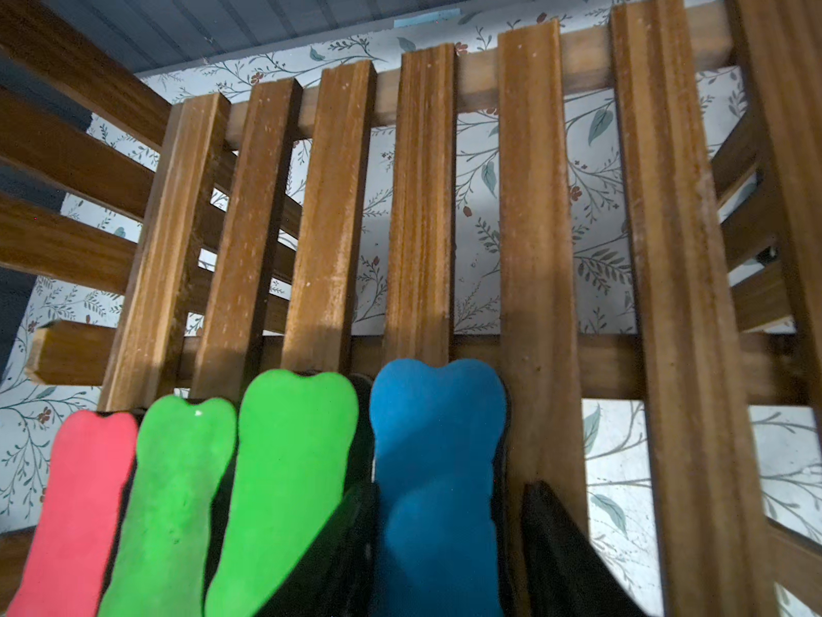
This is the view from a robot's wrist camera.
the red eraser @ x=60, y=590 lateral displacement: 121mm to the left.
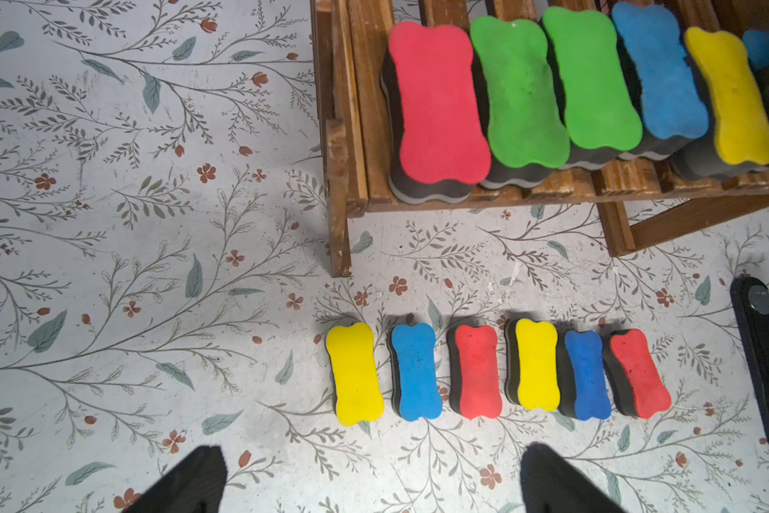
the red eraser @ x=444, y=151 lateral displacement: 30mm to the right.
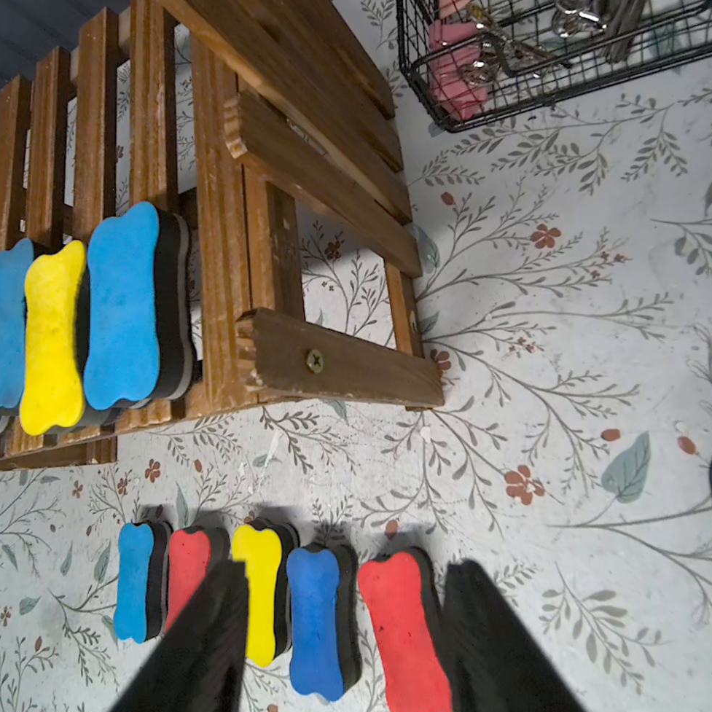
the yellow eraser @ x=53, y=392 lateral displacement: 117mm to the left.
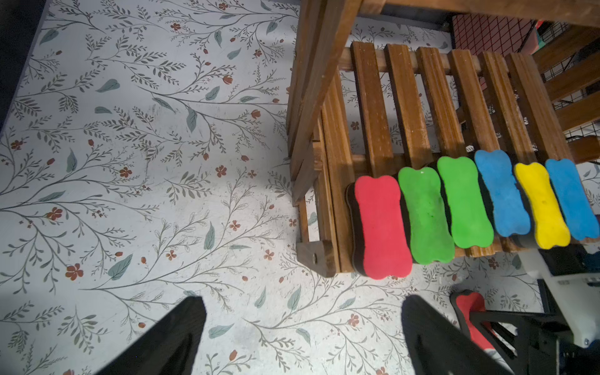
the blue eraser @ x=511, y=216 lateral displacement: 172mm to the right.
